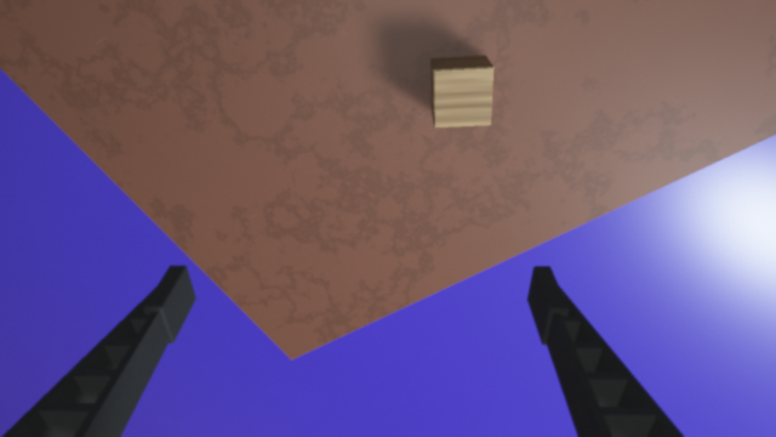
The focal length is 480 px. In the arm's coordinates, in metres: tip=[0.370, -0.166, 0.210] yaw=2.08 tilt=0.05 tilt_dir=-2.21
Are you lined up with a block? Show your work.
Block: at (461, 91)
Spot straight below the gripper: (388, 78)
Gap right in the image ≈ 0.049 m
Gap up in the image ≈ 0.001 m
Image right, in the arm's axes = (cos(yaw), sin(yaw)) = (cos(2.08), sin(2.08)) = (-0.487, 0.873)
Image up, in the arm's axes = (-sin(yaw), cos(yaw)) = (-0.873, -0.487)
Move = gap right · image right + gap up · image up = 0.049 · (-0.487, 0.873) + 0.001 · (-0.873, -0.487) = (-0.025, 0.042) m
New position = tip + move = (0.370, -0.166) + (-0.025, 0.042) = (0.345, -0.124) m
Length of the move = √((-0.025)² + 0.042²) = 0.049 m
Lined up (within 0.02 m)? 0.049 ≥ 0.02, so no
